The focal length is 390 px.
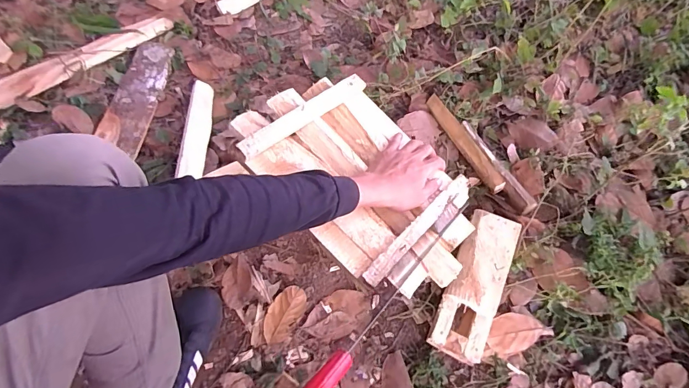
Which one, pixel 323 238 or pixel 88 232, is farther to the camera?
pixel 323 238

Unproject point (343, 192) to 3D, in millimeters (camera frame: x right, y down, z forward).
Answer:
(-1, -3, 500)

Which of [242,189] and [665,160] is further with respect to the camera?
[665,160]

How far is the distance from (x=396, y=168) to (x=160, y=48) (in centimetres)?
70.0

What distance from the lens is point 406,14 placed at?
0.997m

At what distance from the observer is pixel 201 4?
3.258 feet

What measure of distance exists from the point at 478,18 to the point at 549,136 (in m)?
0.369

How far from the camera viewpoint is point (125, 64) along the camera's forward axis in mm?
906

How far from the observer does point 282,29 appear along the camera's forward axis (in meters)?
1.003

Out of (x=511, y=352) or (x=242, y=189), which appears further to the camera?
(x=511, y=352)

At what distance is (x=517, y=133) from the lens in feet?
2.821

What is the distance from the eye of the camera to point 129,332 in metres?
0.485

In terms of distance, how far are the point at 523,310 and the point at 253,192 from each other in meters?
0.574

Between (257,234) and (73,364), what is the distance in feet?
0.826

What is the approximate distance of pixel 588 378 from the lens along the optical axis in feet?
2.268

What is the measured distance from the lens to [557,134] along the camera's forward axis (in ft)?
2.776

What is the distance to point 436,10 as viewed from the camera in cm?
102.0

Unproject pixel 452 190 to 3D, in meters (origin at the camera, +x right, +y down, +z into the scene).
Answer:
(0.170, -0.006, 0.606)

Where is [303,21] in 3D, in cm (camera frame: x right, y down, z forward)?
(-10.5, -45.2, 101.6)

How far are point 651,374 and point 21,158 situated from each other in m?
0.980

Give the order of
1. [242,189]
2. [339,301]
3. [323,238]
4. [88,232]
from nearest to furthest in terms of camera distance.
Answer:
[88,232] < [242,189] < [323,238] < [339,301]

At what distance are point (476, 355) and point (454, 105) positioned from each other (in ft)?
1.723

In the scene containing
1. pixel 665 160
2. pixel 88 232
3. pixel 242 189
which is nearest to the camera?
pixel 88 232
